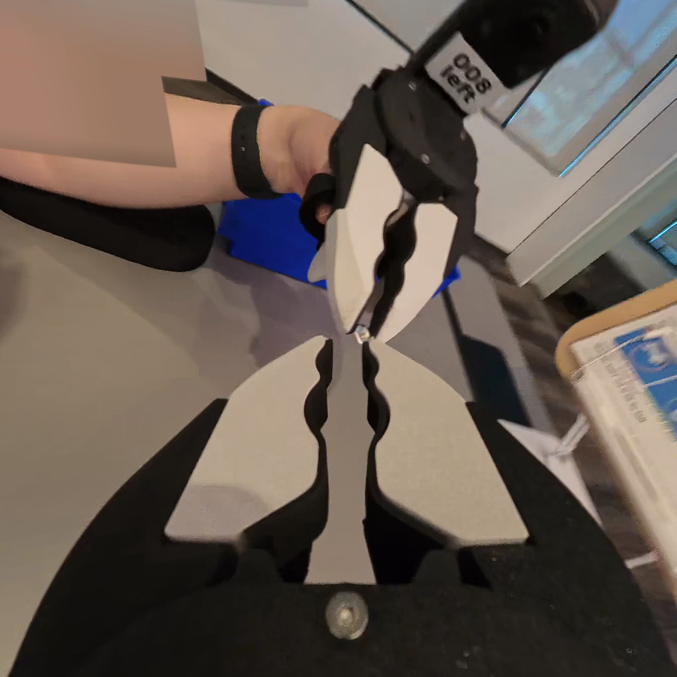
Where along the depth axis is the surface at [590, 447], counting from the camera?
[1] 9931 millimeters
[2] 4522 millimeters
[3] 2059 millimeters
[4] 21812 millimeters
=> [3] 2059 millimeters
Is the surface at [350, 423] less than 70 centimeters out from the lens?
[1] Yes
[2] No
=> [1] Yes
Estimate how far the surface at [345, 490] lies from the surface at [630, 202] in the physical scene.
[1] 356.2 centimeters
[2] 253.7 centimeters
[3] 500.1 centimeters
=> [1] 356.2 centimeters
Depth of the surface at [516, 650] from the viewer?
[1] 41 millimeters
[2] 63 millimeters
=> [1] 41 millimeters
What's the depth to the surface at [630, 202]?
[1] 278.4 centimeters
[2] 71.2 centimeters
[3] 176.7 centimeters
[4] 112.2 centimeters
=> [1] 278.4 centimeters
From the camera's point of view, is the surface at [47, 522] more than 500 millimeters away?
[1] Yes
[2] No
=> [2] No
